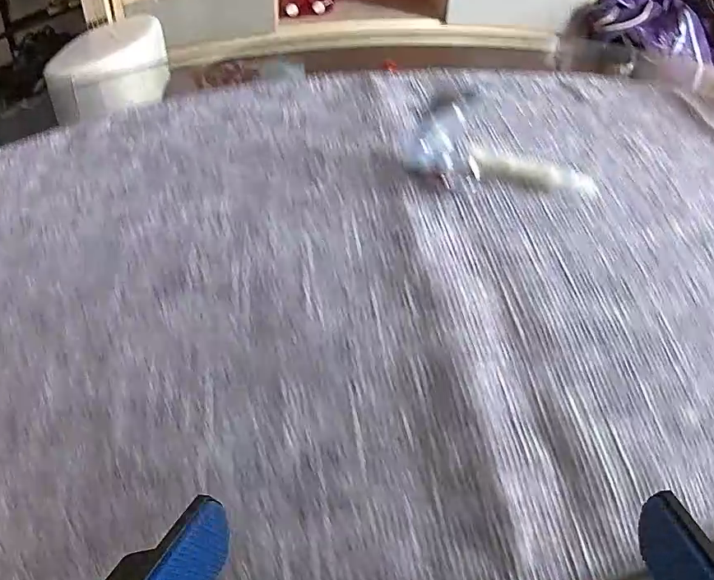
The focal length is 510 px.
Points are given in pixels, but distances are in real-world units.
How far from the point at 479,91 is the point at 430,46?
4.035ft

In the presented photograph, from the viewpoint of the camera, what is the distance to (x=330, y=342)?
0.731 ft

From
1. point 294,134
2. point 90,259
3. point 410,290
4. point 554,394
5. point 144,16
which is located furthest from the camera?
point 144,16

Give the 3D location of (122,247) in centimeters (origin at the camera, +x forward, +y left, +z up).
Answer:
(27.5, 13.8, 2.8)

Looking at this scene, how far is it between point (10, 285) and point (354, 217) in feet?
0.719

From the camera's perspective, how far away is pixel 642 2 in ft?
4.258

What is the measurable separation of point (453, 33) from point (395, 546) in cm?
155.7

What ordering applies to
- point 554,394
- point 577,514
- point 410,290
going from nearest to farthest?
point 577,514 → point 554,394 → point 410,290

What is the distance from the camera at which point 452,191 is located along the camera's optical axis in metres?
0.295

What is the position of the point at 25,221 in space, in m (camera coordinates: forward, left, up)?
(0.304, 0.238, 0.056)

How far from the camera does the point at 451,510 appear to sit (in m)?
0.169

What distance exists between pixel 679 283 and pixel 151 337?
11.00 inches

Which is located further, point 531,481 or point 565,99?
point 565,99

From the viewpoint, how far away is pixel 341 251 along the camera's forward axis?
261 mm

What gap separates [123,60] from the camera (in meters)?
0.993

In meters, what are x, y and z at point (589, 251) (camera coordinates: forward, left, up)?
(0.259, -0.127, 0.024)

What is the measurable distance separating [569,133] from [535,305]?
187 mm

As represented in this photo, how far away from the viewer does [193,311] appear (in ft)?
0.783

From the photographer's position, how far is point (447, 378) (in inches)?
8.14

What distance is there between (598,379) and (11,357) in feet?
0.974

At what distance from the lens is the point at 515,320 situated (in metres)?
0.227

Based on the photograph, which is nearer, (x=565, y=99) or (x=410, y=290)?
(x=410, y=290)

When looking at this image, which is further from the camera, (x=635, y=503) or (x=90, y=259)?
(x=90, y=259)
